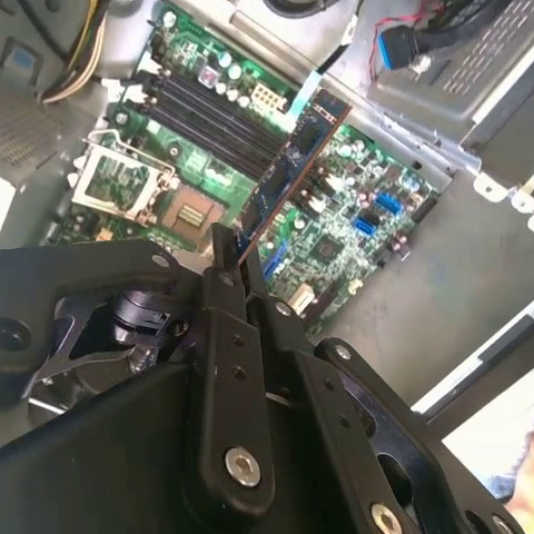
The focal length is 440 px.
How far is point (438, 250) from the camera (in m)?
0.321
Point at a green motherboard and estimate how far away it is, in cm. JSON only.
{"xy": [348, 221], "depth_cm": 35.2}
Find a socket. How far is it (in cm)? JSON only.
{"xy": [189, 208], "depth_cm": 34.7}
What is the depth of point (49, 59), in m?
0.303
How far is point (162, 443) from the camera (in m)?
0.069
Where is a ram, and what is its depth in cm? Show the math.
Pixel: (293, 166)
Edges: (237, 236), (336, 97)
Size in pixels = sqrt((336 - 237)^2 + (236 - 97)^2) = 171 px
Physical size ≈ 5.3 cm
Distance = focal length * physical size / size in pixels = 440 * 5.3 / 171 = 13.6 cm
